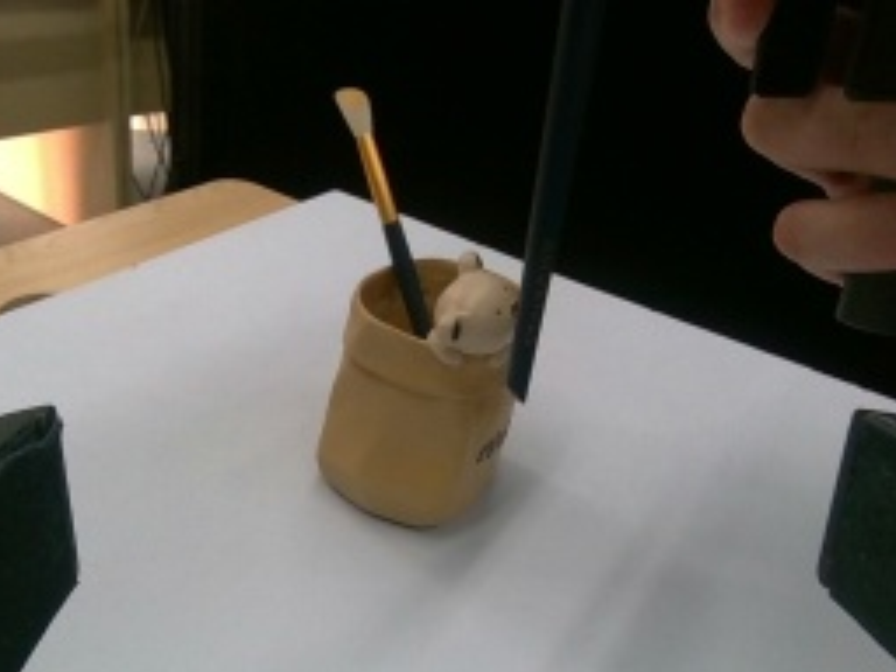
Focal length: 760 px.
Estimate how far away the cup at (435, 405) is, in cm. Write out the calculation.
Actual span ≈ 6.7 cm
Opposite edges: (335, 383), (509, 423)
Span in pixels = √((509 - 335)² + (423 - 383)²) = 179 px
Depth = focal length · actual span / span in pixels = 760 · 6.7 / 179 = 28.4 cm
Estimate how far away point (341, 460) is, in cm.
28.2
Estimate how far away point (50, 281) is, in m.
0.446
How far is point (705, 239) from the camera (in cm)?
83.1
